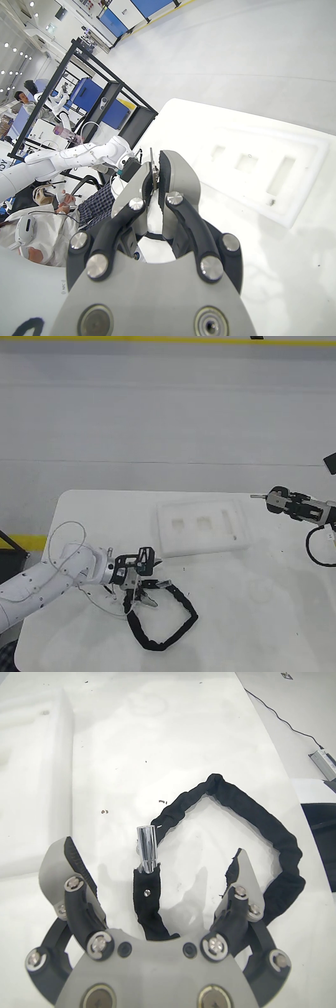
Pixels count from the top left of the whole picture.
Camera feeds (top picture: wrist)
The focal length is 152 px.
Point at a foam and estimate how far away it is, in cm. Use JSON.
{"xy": [301, 180], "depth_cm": 31.1}
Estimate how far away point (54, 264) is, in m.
0.755
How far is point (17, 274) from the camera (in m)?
0.316
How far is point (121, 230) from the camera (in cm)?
7.1
